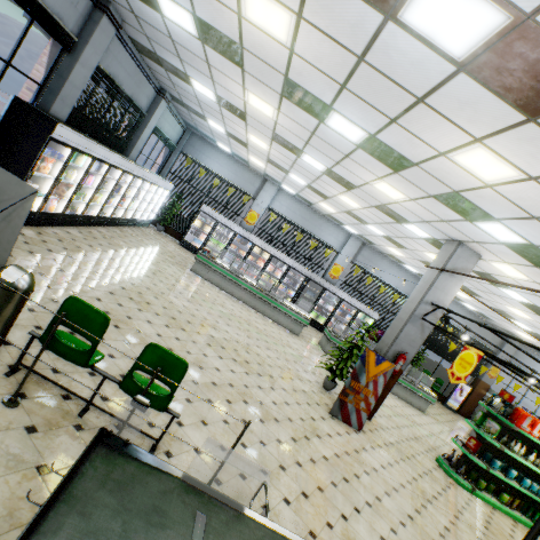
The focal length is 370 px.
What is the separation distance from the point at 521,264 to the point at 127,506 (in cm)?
880

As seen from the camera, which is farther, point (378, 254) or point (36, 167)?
point (378, 254)

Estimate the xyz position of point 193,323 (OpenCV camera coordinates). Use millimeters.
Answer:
(-1758, 1214, 8429)

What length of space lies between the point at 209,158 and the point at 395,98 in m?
14.5

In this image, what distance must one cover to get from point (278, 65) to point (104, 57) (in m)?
5.52

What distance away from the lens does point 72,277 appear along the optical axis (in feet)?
22.3

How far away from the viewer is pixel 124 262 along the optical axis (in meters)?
9.58

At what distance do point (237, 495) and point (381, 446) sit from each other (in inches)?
206

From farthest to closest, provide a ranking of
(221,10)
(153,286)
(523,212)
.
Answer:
(153,286)
(523,212)
(221,10)

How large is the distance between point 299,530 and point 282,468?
0.96 metres

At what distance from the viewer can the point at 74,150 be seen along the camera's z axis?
7.83 metres

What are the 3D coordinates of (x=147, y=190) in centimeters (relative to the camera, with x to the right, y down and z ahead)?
(-469, -304, 1382)

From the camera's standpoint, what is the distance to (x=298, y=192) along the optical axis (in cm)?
1652

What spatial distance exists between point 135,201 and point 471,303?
604 inches

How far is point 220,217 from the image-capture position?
1737 centimetres

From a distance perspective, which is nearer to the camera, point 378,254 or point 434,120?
point 434,120

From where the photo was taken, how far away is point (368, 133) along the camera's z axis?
627cm

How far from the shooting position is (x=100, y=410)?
3.82 metres

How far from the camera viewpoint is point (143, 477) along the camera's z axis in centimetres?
221

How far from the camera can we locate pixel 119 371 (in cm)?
490

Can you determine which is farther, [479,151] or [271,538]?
[479,151]

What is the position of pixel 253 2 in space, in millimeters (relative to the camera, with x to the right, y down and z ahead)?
(-215, -3426, 4628)

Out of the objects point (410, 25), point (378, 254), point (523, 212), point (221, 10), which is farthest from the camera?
point (378, 254)
